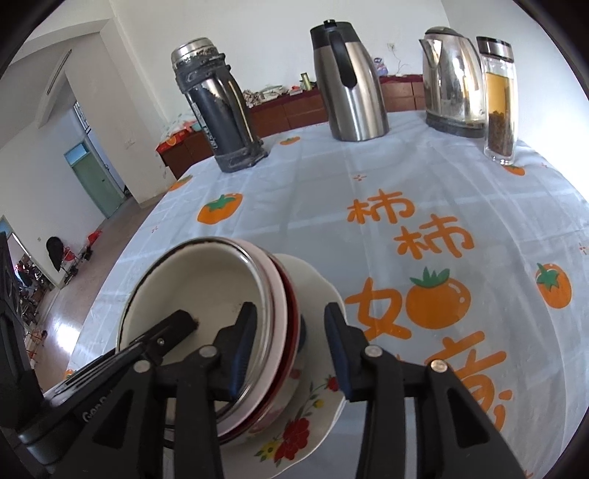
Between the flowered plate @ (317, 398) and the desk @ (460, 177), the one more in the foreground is the flowered plate.
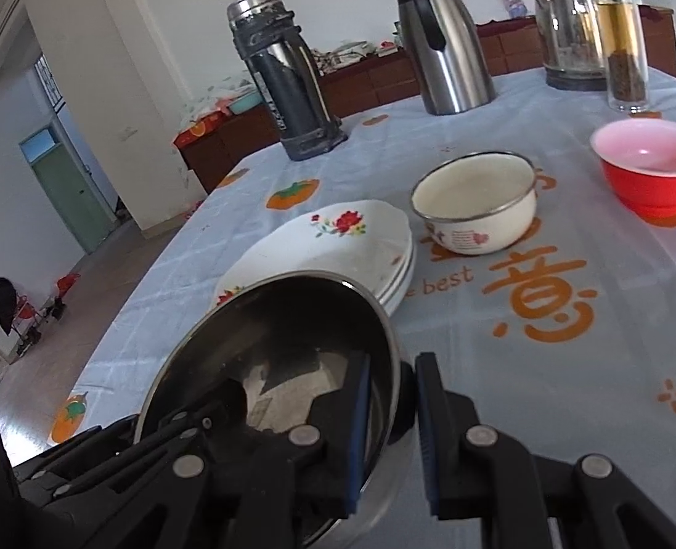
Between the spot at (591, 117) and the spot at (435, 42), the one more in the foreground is the spot at (591, 117).
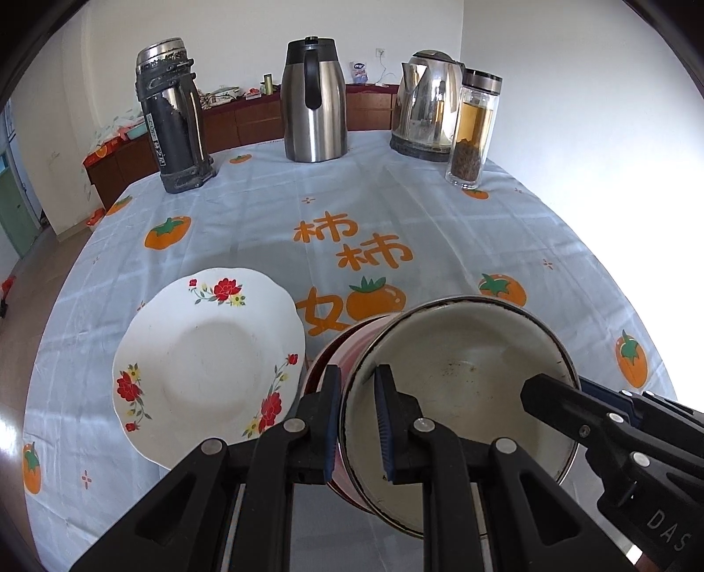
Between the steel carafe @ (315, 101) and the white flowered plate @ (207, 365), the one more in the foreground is the white flowered plate.
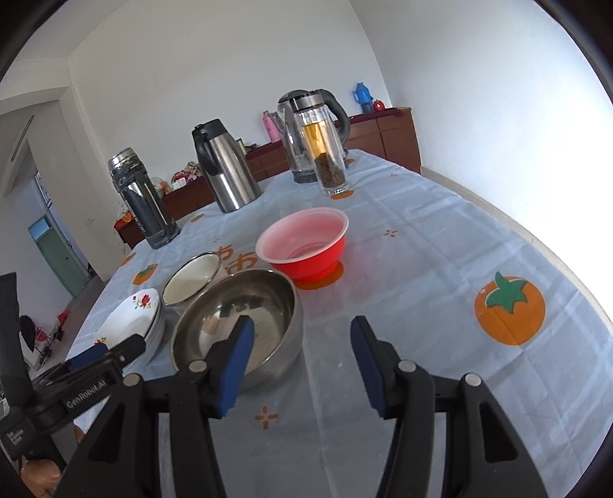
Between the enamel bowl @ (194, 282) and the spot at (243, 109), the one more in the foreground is the enamel bowl @ (194, 282).
